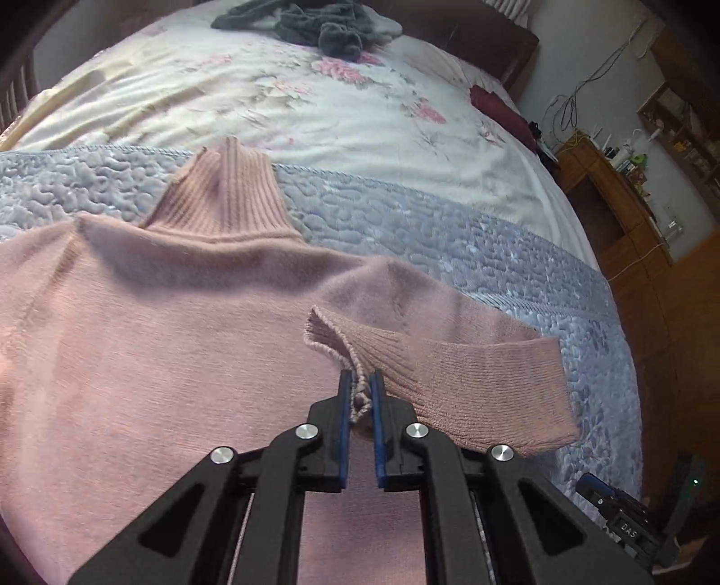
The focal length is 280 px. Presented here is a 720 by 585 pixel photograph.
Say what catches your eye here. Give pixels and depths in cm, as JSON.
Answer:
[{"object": "pink sweater", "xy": [157, 338], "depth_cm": 17.5}, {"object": "quilted bed", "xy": [405, 216], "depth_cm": 33.1}]

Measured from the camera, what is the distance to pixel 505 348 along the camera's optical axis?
7.08 inches

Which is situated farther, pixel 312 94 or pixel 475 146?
pixel 475 146

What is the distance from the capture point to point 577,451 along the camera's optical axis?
244 millimetres

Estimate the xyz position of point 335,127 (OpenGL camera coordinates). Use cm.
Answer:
(-4.0, 29.1, -38.2)

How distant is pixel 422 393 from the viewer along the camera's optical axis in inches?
5.65

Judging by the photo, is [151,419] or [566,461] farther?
[566,461]

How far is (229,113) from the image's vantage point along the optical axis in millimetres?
316

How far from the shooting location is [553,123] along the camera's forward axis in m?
1.251

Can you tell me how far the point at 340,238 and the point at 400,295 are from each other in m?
0.092

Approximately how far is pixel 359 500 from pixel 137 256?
274mm

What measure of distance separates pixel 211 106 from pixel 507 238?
20.56 inches

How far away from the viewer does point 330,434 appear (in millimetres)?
80

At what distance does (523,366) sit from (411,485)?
0.519 ft

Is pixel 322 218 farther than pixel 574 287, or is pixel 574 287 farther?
pixel 574 287

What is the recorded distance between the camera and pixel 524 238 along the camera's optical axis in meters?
0.405

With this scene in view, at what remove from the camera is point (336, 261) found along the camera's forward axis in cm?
25.7

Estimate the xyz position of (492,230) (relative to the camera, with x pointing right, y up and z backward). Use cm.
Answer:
(20.3, 11.6, -37.7)
